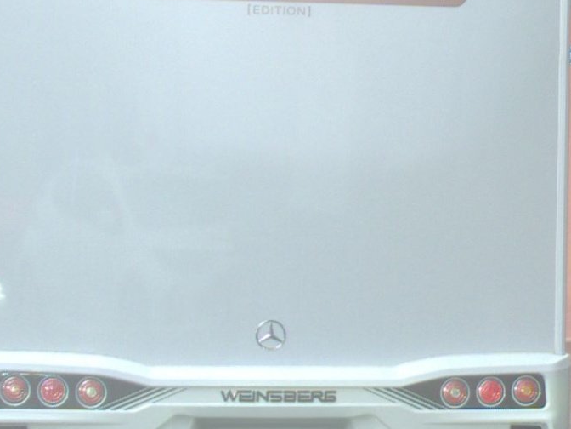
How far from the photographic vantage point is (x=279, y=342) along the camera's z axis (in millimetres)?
10276

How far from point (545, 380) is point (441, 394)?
387 mm

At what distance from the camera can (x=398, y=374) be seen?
10363 millimetres

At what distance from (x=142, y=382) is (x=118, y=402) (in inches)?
4.3

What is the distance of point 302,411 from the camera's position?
10.2 m

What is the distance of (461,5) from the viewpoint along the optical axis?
10346 millimetres

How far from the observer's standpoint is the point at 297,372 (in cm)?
1031

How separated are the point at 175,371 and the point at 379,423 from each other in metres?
0.74

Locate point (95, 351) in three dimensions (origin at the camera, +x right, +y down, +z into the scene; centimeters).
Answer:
(-66, 47, 1019)

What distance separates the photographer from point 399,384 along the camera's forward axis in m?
10.3

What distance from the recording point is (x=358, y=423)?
33.8ft

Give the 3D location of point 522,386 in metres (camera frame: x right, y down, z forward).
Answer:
(0.84, 0.61, 10.39)

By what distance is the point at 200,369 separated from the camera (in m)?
10.3

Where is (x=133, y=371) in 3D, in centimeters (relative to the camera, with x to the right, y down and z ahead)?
(-53, 54, 1023)

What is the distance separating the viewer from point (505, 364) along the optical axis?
10416mm
